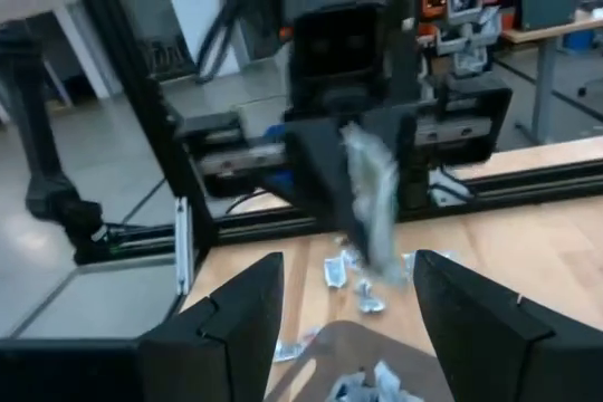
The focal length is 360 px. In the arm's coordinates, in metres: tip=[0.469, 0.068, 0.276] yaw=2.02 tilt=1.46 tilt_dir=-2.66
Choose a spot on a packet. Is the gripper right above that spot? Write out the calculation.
Packet: at (370, 207)
Where the gripper would land: below the image
Error right in the image ≈ 0.013 m
Error up in the image ≈ 0.061 m
Image right, in the arm's axes = (cos(yaw), sin(yaw)) = (cos(2.02), sin(2.02)) = (-0.434, 0.901)
Image up, in the arm's axes = (-sin(yaw), cos(yaw)) = (-0.901, -0.434)
Move = error right × image right + error up × image up = 0.013 × (-0.434, 0.901) + 0.061 × (-0.901, -0.434) = (-0.061, -0.015) m
New position = tip + move = (0.469, 0.068) + (-0.061, -0.015) = (0.408, 0.053) m
Length of the move = √((-0.061)² + (-0.015)²) = 0.063 m
Lined up (within 0.02 m)? 0.063 ≥ 0.02, so no
